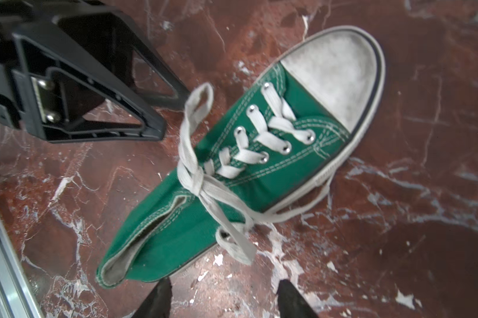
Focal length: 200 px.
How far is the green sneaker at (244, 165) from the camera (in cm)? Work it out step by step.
Real size ≈ 11.9 cm
Edge pixels: (181, 126), (311, 207)
Size in the image = sqrt((311 - 181)^2 + (207 - 126)^2) = 153 px
Depth = focal length * real size / size in the image = 200 * 11.9 / 153 = 15.6 cm
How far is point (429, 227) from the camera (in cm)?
14.4
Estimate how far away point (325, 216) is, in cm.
16.4
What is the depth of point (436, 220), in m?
0.14
